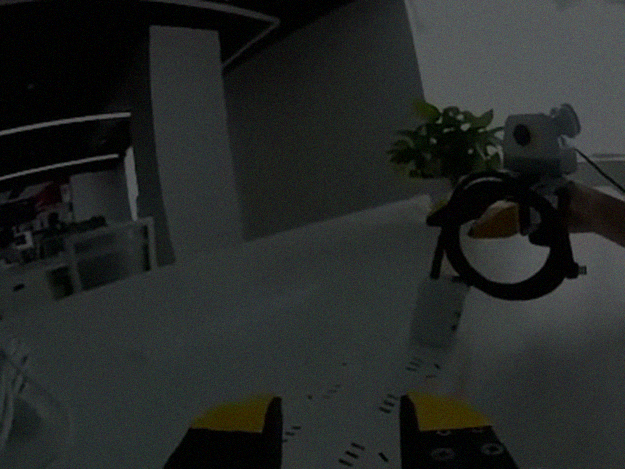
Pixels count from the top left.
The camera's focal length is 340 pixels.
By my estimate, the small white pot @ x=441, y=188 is 93 centimeters from the camera.
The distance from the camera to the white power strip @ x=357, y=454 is 15 centimeters.
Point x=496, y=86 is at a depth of 188 centimeters.
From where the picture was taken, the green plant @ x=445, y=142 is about 88 centimeters away.
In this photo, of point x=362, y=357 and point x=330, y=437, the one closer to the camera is point x=330, y=437.
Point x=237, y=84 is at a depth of 354 centimeters.
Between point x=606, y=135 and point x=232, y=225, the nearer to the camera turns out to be point x=606, y=135.
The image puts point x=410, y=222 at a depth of 101 centimeters.
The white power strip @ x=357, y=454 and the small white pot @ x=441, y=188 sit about 89 centimeters from each other.
